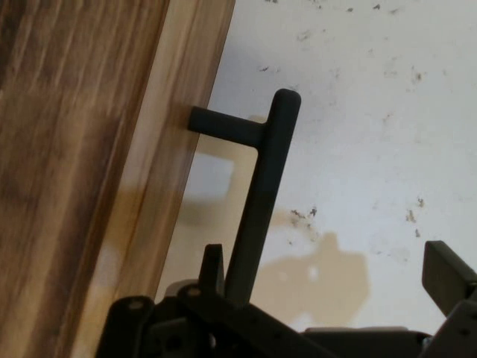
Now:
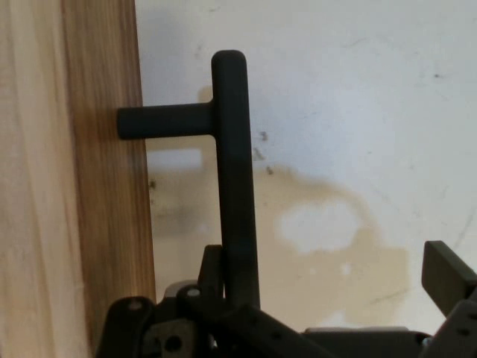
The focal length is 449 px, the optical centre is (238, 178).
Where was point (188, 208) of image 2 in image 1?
[338, 241]
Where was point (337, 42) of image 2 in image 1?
out of view
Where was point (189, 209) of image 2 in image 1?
[338, 243]
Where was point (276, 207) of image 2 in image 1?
[413, 266]
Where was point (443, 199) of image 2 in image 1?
out of view
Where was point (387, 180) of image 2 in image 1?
out of view
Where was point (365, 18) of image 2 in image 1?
out of view
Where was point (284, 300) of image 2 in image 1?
hidden
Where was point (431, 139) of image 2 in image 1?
out of view
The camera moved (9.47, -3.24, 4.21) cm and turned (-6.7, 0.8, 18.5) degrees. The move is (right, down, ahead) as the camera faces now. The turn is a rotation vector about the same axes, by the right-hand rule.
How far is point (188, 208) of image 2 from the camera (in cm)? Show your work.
In image 1: (338, 241)
Lens distortion: small
Corrected for the turn = (338, 241) rotated by (6.7, -0.8, -18.5) degrees = (337, 155)
Parallax in x = 337 - 188 = 149 px
Pixels from centre = 337 - 238 = 99 px
Depth = (focal length × move right - pixels from centre × move ahead) / parallax = (449 × 9.47 - 99 × 4.21) / 149 = (4252.03 - 416.79) / 149 = 3835.24 / 149 = 25.7 cm
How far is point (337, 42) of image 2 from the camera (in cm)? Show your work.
In image 1: out of view, so can't triangulate
Estimated depth ≈ 25.2 cm
